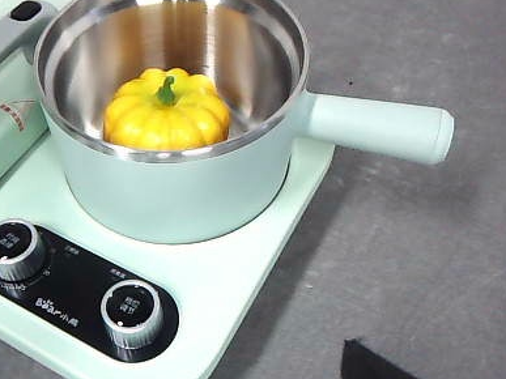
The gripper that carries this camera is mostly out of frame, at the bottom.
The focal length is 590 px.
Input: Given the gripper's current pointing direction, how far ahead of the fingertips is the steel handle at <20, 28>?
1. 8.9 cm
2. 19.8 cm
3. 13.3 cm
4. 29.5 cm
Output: 4.
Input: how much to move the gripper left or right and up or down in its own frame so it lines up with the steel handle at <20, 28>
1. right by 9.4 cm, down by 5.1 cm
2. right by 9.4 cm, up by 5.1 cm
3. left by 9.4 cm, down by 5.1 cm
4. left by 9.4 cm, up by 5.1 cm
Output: 4.
